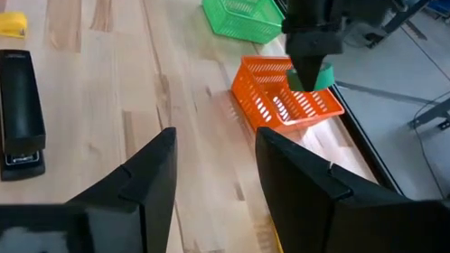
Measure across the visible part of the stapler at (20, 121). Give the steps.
Physical size: about 11.9 cm
Edge pixels: (15, 49), (24, 178)
Size in the image = sqrt((24 - 15)^2 + (178 - 49)^2) = 129 px
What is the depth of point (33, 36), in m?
0.341
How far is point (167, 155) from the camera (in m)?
0.082
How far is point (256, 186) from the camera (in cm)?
35.3
